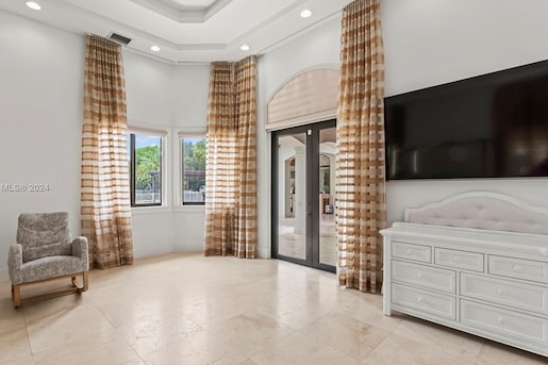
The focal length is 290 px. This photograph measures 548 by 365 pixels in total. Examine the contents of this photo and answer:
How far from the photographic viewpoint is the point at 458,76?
304cm

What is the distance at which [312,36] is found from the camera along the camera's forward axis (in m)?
4.35

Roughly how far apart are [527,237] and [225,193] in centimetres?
403

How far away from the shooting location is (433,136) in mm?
3101

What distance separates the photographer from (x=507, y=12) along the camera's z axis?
2.79 metres

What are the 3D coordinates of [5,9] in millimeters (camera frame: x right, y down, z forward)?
(-3498, -2256, 3553)

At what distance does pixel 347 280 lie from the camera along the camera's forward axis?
359 centimetres

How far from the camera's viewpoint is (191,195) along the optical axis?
558 cm

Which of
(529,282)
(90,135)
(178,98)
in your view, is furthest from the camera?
(178,98)

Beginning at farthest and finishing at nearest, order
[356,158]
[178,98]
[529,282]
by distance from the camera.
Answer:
[178,98], [356,158], [529,282]

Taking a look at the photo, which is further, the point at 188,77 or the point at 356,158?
the point at 188,77

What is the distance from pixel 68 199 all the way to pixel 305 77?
402 cm

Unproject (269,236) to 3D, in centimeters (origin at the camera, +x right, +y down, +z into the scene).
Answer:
(-9, 96, 506)

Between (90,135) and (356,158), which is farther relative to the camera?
(90,135)

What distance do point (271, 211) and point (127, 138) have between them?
9.08 ft

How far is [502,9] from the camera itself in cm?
281

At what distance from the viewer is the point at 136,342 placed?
7.29 ft

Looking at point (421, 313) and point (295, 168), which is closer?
point (421, 313)

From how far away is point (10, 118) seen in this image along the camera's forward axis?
3.59 metres

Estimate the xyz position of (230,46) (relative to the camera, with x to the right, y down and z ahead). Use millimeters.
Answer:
(-740, -2249, 4785)

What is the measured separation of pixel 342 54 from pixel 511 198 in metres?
2.39

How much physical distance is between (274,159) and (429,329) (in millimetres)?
3282

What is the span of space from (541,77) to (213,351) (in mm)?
3418
